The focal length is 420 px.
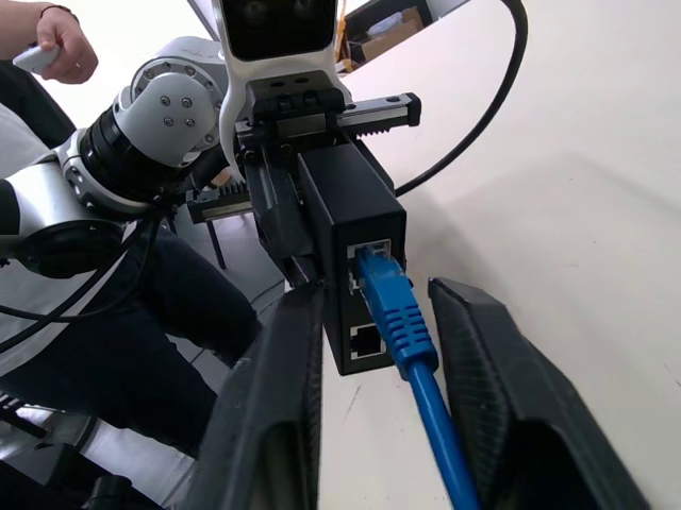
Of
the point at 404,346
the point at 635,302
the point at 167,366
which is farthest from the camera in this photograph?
the point at 167,366

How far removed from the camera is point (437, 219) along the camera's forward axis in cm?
30.1

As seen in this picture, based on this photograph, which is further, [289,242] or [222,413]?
[289,242]

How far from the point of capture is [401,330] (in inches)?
3.60

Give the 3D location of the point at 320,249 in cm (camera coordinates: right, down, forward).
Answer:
(-0.4, -0.2, 12.3)

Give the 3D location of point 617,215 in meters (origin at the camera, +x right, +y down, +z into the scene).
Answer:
(0.158, -0.022, 0.232)

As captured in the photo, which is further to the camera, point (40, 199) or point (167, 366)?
point (167, 366)

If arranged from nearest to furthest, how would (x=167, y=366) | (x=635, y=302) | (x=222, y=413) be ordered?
(x=222, y=413), (x=635, y=302), (x=167, y=366)

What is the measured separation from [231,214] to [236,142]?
0.101 feet

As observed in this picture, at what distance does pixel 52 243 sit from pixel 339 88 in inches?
8.03

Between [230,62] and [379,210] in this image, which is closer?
[379,210]

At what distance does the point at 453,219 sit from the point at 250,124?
17.6 centimetres

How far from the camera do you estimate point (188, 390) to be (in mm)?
768

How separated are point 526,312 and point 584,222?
70mm

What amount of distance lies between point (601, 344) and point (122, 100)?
27.7 cm

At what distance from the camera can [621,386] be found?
0.17 m

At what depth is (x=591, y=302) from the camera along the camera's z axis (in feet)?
0.67

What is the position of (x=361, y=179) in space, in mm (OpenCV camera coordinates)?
(8, -23, 127)

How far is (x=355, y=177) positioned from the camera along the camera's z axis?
0.417 feet

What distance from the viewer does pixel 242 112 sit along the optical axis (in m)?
0.17

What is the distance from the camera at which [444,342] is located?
0.282ft

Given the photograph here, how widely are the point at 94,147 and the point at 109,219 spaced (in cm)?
5.2

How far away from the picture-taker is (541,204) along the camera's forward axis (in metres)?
0.27
